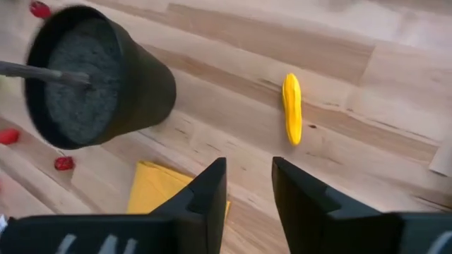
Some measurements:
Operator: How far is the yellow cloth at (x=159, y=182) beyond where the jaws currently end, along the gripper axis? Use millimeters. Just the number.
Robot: 127
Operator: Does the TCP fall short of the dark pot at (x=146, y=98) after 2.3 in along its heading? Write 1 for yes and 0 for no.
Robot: 1
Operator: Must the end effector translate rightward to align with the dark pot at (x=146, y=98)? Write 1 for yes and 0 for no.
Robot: 0
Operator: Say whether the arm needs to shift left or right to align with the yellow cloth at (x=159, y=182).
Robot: left
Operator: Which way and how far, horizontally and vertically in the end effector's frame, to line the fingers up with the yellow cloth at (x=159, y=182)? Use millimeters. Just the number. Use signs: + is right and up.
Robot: -93, -95
